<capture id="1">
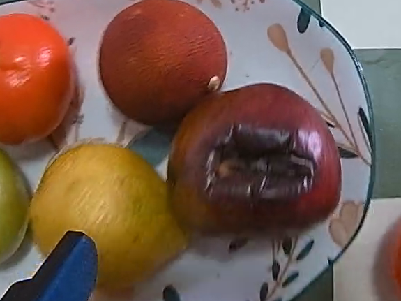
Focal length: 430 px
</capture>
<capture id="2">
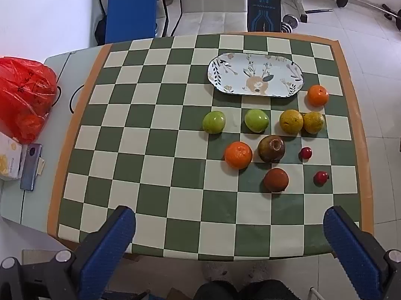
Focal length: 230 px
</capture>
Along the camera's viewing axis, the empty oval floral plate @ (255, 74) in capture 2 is 0.655 m out.
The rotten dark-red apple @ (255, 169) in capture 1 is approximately 0.060 m in width.
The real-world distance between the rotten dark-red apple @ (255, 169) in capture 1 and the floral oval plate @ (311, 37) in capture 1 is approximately 0.078 m.
